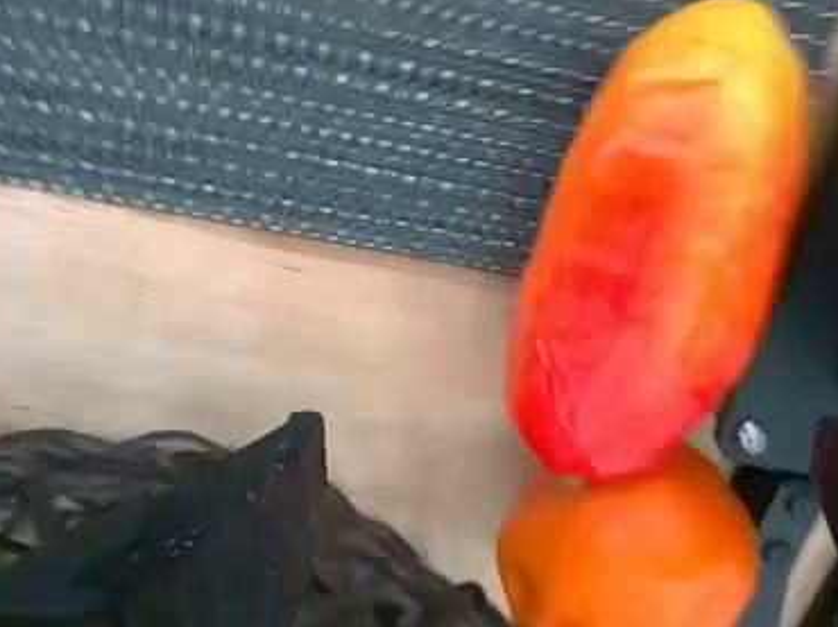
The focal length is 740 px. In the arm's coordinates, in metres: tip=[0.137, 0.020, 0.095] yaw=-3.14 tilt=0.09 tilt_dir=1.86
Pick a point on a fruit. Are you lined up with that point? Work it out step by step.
Fruit: at (667, 234)
Going straight down, the gripper lands at: (551, 280)
Error right in the picture ≈ 0.024 m
Error up in the picture ≈ 0.012 m
Picture right, in the arm's axes = (cos(yaw), sin(yaw)) = (cos(-3.14), sin(-3.14)) = (-1.000, -0.002)
Picture up, in the arm's axes = (-sin(yaw), cos(yaw)) = (0.002, -1.000)
Move = error right × picture right + error up × picture up = 0.024 × (-1.000, -0.002) + 0.012 × (0.002, -1.000) = (-0.024, -0.012) m
Target = tip + move = (0.137, 0.020) + (-0.024, -0.012) = (0.113, 0.008) m
Distance to move = √((-0.024)² + (-0.012)²) = 0.027 m
Lined up (within 0.02 m)? 0.027 ≥ 0.02, so no
